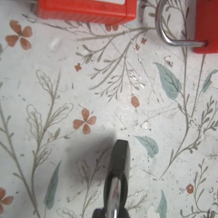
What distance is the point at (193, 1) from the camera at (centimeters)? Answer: About 12.8 cm from the camera.
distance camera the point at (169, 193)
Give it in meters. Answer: It's roughly 0.159 m from the lens.
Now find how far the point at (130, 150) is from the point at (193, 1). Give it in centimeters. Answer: Just about 10.3 cm.
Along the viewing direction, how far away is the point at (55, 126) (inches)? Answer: It's about 4.2 in away.
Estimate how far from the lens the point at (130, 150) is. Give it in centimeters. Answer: Maybe 12.1 cm.
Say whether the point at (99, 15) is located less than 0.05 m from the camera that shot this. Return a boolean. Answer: False
